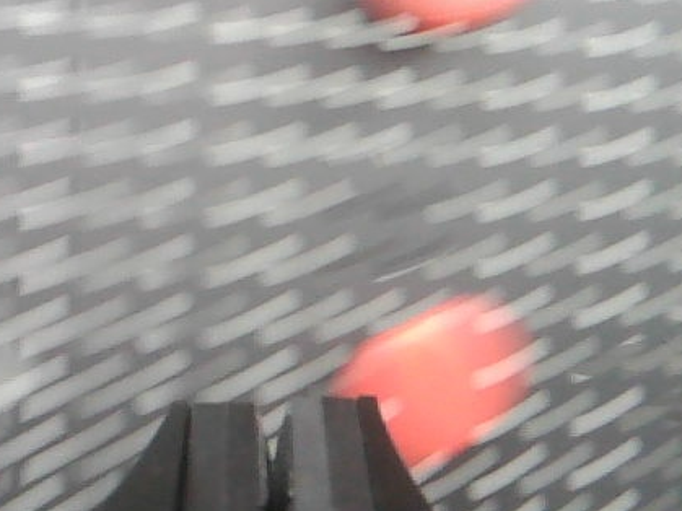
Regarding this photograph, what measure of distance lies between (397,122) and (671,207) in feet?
0.313

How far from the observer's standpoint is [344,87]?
22.4 centimetres

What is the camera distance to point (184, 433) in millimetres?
103

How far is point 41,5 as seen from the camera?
0.196m

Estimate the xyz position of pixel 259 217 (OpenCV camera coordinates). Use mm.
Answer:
(-22, -10, 218)

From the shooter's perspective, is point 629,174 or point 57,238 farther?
point 629,174

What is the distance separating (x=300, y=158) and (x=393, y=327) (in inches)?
2.18

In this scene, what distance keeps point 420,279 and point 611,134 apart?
0.248ft

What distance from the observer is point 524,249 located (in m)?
0.246

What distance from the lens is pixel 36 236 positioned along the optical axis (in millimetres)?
200

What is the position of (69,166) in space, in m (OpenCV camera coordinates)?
(-0.070, -0.023, 0.201)

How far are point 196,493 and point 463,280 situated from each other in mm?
158

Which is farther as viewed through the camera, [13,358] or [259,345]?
[259,345]

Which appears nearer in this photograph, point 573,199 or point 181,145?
point 181,145

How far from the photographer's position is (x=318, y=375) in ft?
0.743

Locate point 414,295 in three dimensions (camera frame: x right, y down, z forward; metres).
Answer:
(0.021, 0.012, 0.234)

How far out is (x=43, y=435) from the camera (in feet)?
0.668

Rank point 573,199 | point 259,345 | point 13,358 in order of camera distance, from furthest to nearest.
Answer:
point 573,199 > point 259,345 > point 13,358

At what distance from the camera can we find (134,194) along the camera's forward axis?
0.679ft

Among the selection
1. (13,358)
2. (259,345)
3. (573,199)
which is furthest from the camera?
(573,199)

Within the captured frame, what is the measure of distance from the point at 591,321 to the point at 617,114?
0.209 feet

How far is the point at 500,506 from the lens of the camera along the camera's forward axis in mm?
248

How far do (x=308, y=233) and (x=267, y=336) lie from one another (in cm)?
3.1
